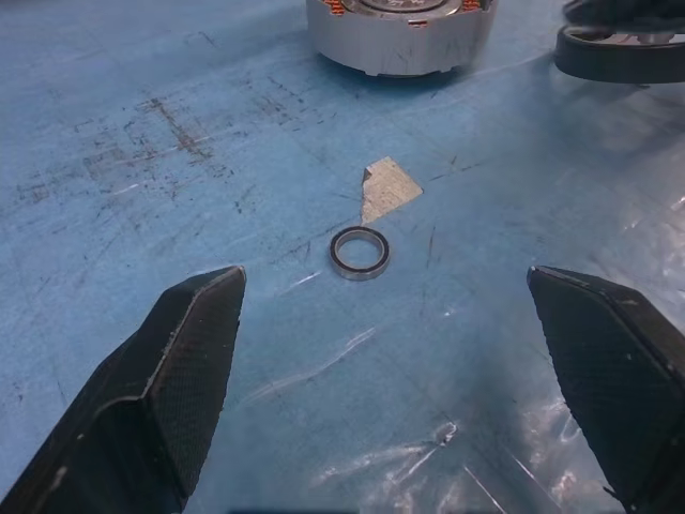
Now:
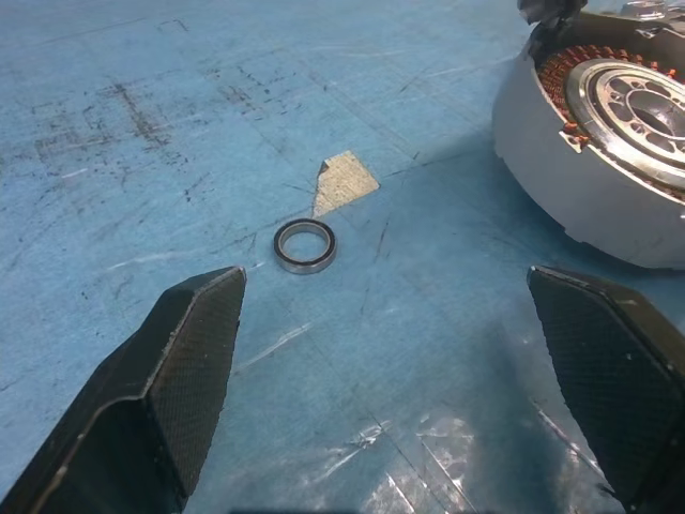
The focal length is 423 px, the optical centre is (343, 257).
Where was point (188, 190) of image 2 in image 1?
[238, 201]
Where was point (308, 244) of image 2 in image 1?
[362, 251]
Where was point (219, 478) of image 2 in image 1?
[309, 479]
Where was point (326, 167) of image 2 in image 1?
[369, 174]
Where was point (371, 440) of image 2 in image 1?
[448, 438]
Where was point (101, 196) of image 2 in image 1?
[154, 211]
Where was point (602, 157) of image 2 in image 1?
moved
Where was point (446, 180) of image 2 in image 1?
[486, 183]
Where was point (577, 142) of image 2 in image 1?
moved
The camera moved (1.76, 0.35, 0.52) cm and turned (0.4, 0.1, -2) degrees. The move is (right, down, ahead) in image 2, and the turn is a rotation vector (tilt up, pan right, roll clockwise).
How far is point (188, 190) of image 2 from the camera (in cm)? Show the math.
Match in image 1: (238, 201)
Lens distortion: small
With the camera's turn undone = (238, 201) rotated by (-0.4, -0.1, 2) degrees = (239, 200)
Parallax in x = 239 − 188 = 51 px
Pixels from centre = 239 − 343 = -104 px
Depth = (focal length × move right − pixels from centre × move ahead) / parallax = (423 × 1.76 − (-104) × 0.52) / 51 = (744.48 − (-54.08)) / 51 = 798.56 / 51 = 15.7 cm
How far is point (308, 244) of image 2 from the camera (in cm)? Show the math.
Match in image 1: (362, 251)
Lens distortion: small
With the camera's turn undone = (362, 251) rotated by (-0.4, -0.1, 2) degrees = (361, 255)
Parallax in x = 361 − 308 = 53 px
Pixels from centre = 361 − 343 = 18 px
Depth = (focal length × move right − pixels from centre × move ahead) / parallax = (423 × 1.76 − 18 × 0.52) / 53 = (744.48 − 9.36) / 53 = 735.12 / 53 = 13.9 cm
